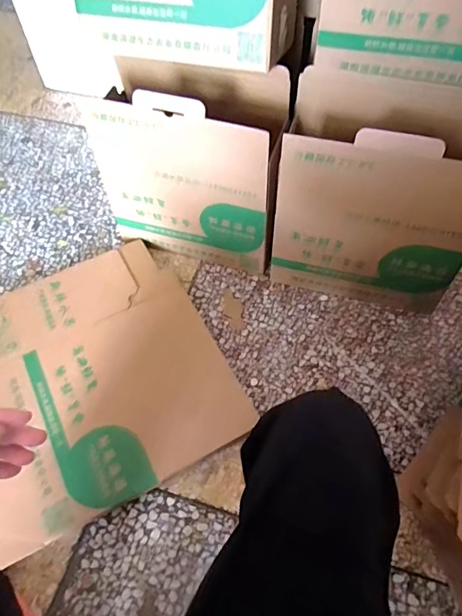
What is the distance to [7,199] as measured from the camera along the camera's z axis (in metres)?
1.31

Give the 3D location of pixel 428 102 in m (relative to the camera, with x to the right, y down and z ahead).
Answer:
(0.363, -0.378, 0.858)

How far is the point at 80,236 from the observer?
1.23 m

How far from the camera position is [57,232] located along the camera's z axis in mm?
1244

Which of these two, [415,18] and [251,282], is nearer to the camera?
[415,18]

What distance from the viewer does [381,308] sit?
1.08m

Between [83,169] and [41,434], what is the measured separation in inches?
45.99

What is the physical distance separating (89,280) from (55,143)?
608 millimetres

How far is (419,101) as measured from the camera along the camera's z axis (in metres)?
0.86

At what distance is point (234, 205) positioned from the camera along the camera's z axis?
974 millimetres

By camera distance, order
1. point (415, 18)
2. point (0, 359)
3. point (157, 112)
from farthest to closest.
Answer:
point (0, 359), point (157, 112), point (415, 18)

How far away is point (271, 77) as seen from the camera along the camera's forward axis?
0.88 meters

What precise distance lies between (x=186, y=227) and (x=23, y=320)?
1.366 feet

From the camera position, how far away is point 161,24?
0.82 metres

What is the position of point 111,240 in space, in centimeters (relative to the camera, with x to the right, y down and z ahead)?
(-31.1, -17.6, 121.3)

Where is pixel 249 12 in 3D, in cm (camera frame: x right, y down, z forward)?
(3.0, -48.6, 76.7)

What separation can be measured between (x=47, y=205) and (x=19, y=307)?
372 millimetres

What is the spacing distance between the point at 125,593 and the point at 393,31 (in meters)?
1.03

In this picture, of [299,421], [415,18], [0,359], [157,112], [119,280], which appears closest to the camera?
[299,421]

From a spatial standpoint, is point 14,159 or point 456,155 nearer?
point 456,155

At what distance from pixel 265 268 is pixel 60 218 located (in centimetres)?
58.7

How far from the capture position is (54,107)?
1.54 m
